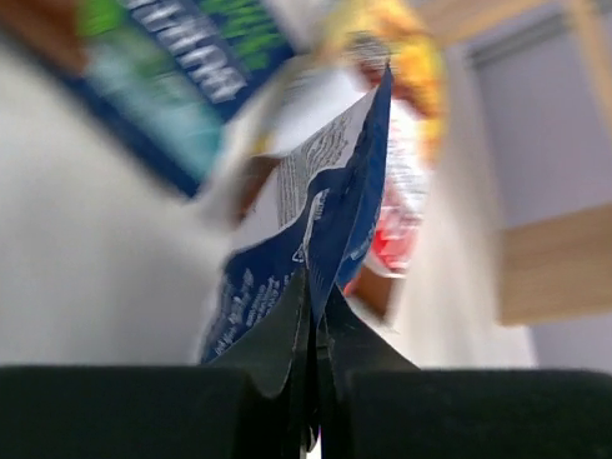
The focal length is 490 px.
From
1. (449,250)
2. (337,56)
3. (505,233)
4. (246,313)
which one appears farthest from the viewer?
(505,233)

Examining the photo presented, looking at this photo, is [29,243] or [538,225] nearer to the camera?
[29,243]

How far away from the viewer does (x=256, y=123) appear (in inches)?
13.99

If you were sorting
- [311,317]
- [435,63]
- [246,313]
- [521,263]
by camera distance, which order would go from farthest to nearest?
[521,263] > [435,63] > [246,313] > [311,317]

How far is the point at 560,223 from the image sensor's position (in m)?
0.723

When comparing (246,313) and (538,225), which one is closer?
(246,313)

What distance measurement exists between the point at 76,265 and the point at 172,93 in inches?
4.17

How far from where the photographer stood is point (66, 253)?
22.5 centimetres

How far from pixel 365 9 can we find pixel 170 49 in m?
0.169

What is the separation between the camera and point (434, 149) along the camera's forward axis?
396 millimetres

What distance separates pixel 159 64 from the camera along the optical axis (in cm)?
26.6

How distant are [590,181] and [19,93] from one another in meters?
0.829

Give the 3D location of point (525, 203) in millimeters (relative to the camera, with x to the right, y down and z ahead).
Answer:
(390, -47, 850)

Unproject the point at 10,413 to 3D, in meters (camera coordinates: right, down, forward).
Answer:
(-0.020, 0.012, 0.033)

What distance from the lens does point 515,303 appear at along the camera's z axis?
663 mm

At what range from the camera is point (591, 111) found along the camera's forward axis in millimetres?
804

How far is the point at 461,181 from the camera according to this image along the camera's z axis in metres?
0.682

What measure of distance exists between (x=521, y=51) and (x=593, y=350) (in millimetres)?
547

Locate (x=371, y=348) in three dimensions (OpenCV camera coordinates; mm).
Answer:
(12, 22, 88)

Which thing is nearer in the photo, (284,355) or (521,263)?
(284,355)

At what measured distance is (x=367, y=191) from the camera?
128mm

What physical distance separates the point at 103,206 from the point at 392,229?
203mm

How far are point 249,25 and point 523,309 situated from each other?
0.525m
